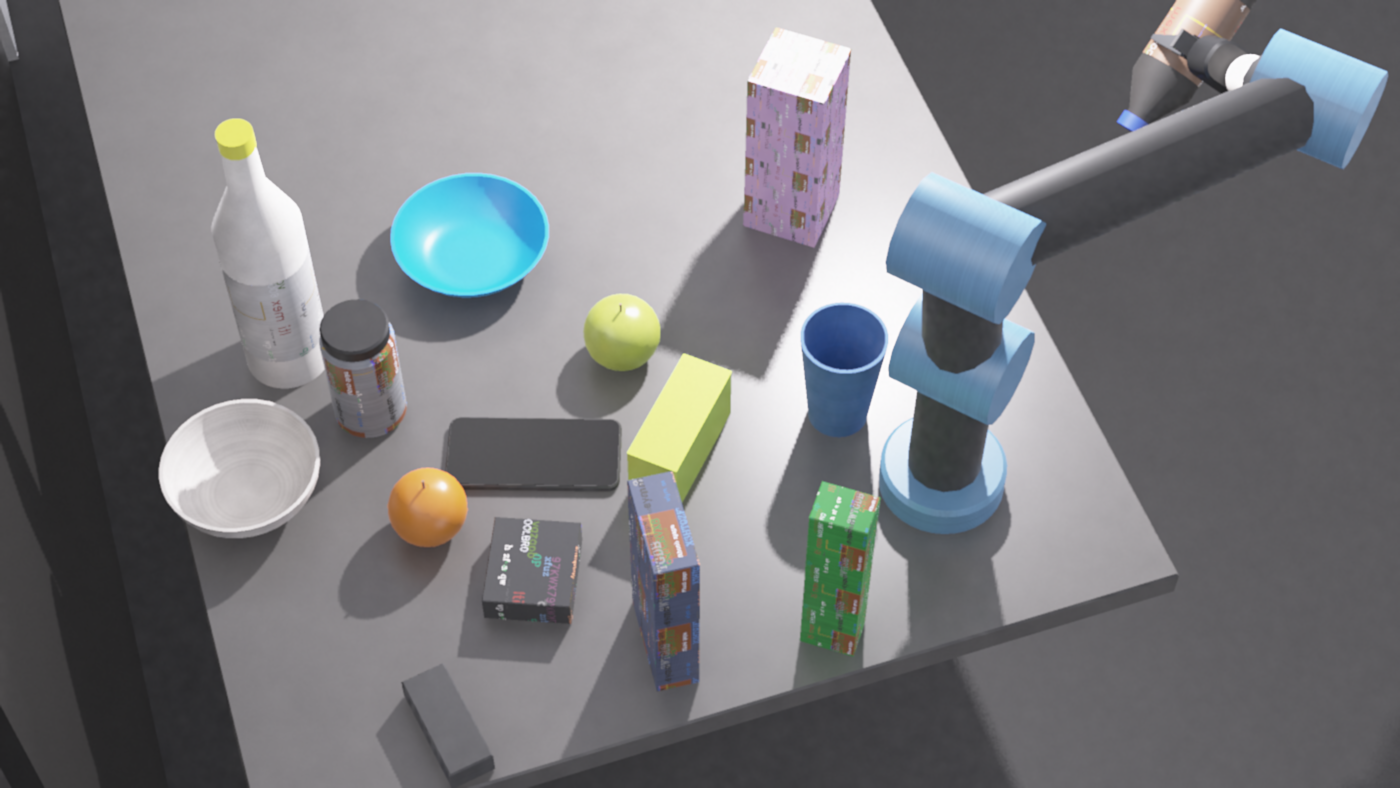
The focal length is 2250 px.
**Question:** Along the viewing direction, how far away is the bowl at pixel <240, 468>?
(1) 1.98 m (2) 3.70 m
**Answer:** (1) 1.98 m

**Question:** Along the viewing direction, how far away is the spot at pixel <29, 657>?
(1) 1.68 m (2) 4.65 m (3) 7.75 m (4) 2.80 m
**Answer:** (1) 1.68 m

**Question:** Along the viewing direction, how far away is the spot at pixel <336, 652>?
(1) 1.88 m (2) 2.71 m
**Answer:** (1) 1.88 m

